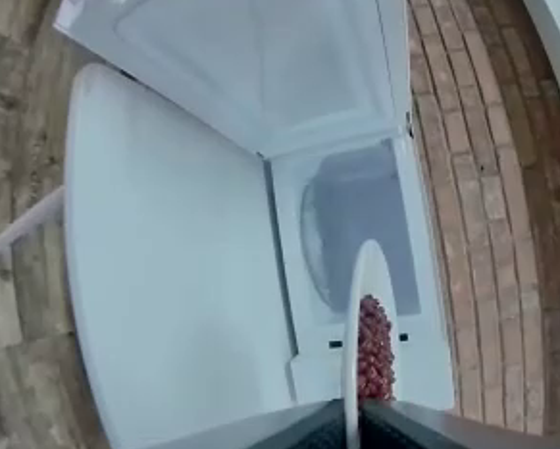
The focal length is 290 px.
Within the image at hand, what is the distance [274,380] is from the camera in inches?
15.46

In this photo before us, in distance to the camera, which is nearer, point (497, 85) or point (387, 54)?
point (387, 54)

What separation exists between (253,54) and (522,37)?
32.60 inches

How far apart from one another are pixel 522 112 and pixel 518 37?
24.4 cm

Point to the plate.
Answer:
[358,338]

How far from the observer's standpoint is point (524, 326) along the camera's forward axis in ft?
1.698

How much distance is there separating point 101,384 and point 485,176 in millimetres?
787

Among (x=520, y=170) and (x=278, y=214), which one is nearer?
(x=278, y=214)

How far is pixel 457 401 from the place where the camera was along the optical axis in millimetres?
573

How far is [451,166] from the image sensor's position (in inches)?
24.96

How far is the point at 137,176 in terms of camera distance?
271 millimetres

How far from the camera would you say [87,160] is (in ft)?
0.738

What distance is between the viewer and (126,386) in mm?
204

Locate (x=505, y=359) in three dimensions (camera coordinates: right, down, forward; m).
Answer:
(0.544, 0.331, 0.529)

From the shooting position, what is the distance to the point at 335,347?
0.426m

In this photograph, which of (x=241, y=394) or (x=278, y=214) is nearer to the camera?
(x=241, y=394)

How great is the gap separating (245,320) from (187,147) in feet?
0.736

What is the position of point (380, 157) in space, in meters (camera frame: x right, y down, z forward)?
(0.169, -0.121, 0.483)
